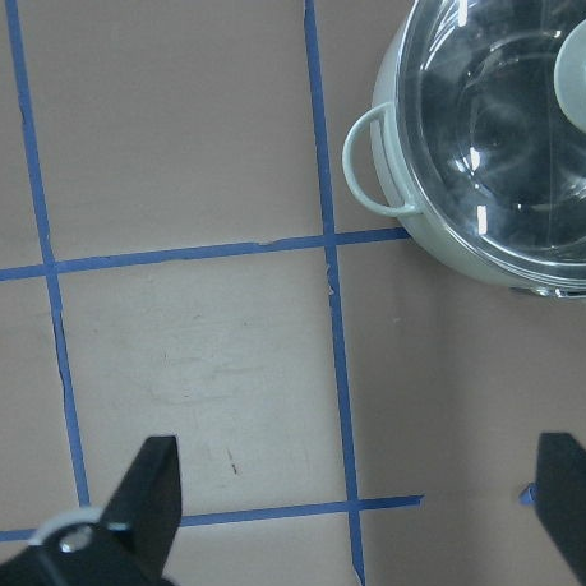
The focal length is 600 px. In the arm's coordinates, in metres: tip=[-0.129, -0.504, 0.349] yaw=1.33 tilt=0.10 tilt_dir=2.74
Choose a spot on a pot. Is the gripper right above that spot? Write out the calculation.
Pot: at (433, 217)
Going straight down, the gripper lands at: (330, 307)
Error right in the image ≈ 0.059 m
Error up in the image ≈ 0.069 m
Image right, in the arm's axes = (cos(yaw), sin(yaw)) = (cos(1.33), sin(1.33)) = (0.238, 0.971)
Image up, in the arm's axes = (-sin(yaw), cos(yaw)) = (-0.971, 0.238)
Move = error right × image right + error up × image up = 0.059 × (0.238, 0.971) + 0.069 × (-0.971, 0.238) = (-0.053, 0.074) m
Target = tip + move = (-0.129, -0.504) + (-0.053, 0.074) = (-0.182, -0.430) m
Length of the move = √((-0.053)² + 0.074²) = 0.091 m
Lined up (within 0.02 m)? 0.091 ≥ 0.02, so no
